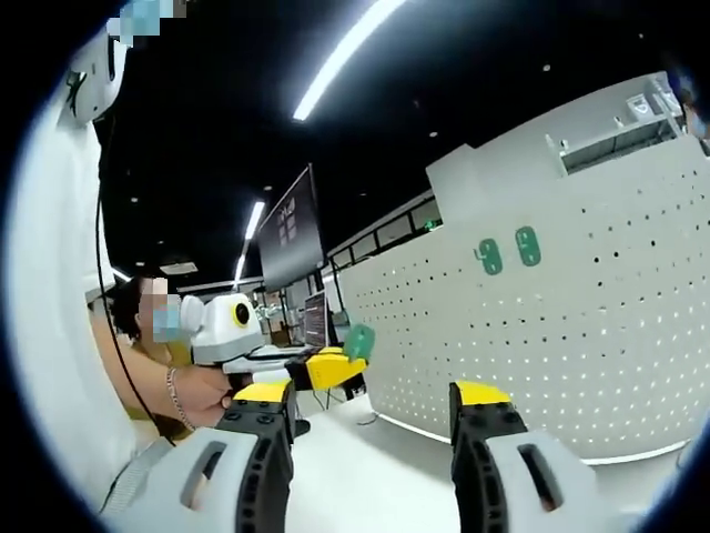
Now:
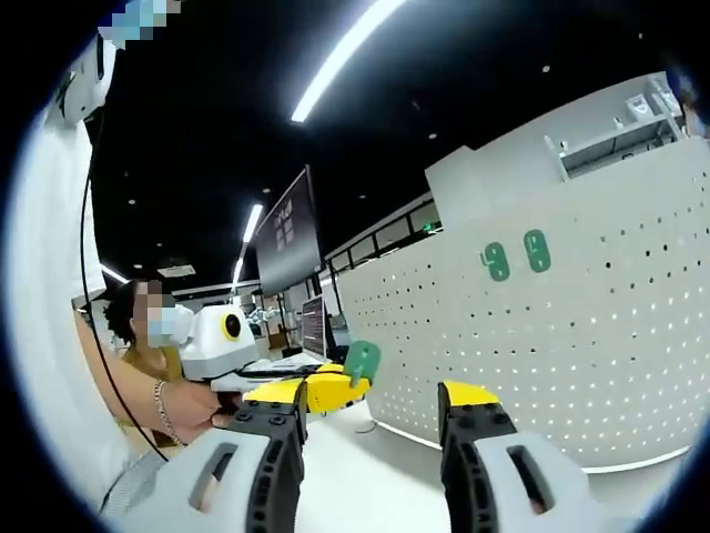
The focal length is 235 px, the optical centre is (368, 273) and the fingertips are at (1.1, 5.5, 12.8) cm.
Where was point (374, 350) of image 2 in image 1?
[370, 333]
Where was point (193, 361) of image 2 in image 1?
[205, 347]
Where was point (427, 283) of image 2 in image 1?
[425, 277]
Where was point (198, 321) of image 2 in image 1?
[209, 309]
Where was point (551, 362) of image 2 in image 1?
[543, 353]
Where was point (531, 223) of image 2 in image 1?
[523, 220]
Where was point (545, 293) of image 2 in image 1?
[536, 286]
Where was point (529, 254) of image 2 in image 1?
[520, 249]
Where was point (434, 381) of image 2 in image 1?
[433, 372]
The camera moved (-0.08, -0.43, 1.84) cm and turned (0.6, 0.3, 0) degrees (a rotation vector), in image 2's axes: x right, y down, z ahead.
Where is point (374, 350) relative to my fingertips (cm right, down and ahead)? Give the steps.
In image 1: (370, 333)
Lens distortion: too large to triangulate
Depth by eye ≈ 16.4 cm
Right of the camera ≈ 0.5 cm
Down from the camera ≈ 5.6 cm
Offset = (right, down, depth) - fingertips = (0.5, 5.6, 16.4) - (1.1, 5.5, 12.8) = (-0.6, 0.1, 3.6) cm
If I closed now, would that point be between the fingertips? no
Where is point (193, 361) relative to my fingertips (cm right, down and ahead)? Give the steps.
In image 1: (205, 347)
Lens distortion: too large to triangulate
Depth by eye ≈ 15.0 cm
Right of the camera ≈ -15.1 cm
Down from the camera ≈ 7.6 cm
Offset = (right, down, depth) - fingertips = (-15.1, 7.6, 15.0) - (1.1, 5.5, 12.8) = (-16.2, 2.1, 2.2) cm
If I closed now, would that point be between the fingertips? no
